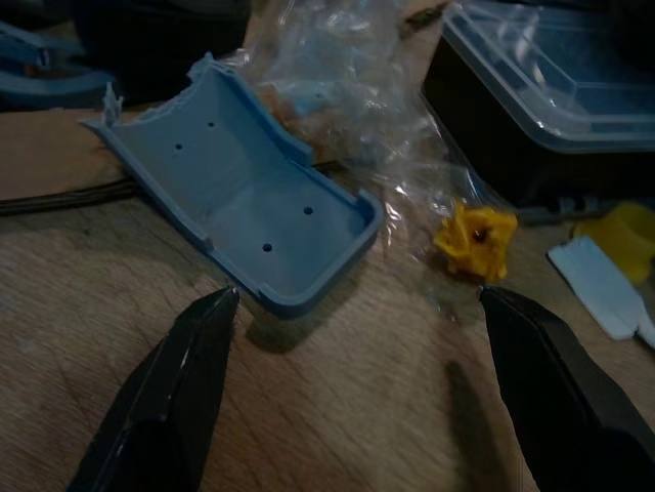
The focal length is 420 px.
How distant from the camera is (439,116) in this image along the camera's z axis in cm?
17.8

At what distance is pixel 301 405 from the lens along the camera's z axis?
4.11 inches

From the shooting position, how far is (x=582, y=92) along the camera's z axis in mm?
141

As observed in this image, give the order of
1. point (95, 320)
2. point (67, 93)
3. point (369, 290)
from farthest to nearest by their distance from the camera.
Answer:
point (67, 93)
point (369, 290)
point (95, 320)

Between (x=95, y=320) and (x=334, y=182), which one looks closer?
(x=95, y=320)

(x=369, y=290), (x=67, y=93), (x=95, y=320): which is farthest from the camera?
(x=67, y=93)

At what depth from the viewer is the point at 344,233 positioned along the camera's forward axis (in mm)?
132

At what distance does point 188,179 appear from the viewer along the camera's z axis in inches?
5.14

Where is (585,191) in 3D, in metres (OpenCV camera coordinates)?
(0.092, -0.017, 0.144)

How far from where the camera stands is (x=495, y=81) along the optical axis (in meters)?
0.14

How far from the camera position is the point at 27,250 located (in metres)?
0.12

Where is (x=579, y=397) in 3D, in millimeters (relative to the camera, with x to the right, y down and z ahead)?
(41, 26, 66)

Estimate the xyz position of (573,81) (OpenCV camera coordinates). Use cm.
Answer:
(8.8, -5.6, 14.5)

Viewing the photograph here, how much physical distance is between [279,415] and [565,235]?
0.13 m

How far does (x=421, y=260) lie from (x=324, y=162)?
0.05 m

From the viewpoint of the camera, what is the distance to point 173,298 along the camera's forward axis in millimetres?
117

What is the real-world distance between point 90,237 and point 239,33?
101 millimetres

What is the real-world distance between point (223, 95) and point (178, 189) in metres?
0.04

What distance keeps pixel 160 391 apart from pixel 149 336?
0.144 ft

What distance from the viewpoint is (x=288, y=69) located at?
15.6 cm

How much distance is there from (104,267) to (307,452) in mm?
77

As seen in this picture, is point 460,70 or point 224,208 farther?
point 460,70

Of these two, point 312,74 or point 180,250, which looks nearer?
point 180,250
